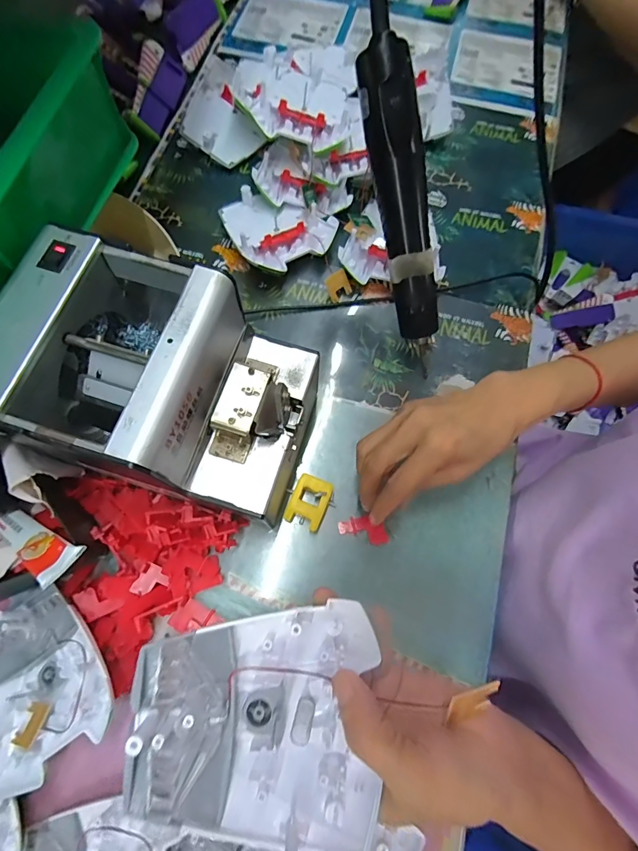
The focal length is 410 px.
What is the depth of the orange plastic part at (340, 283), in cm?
40.3
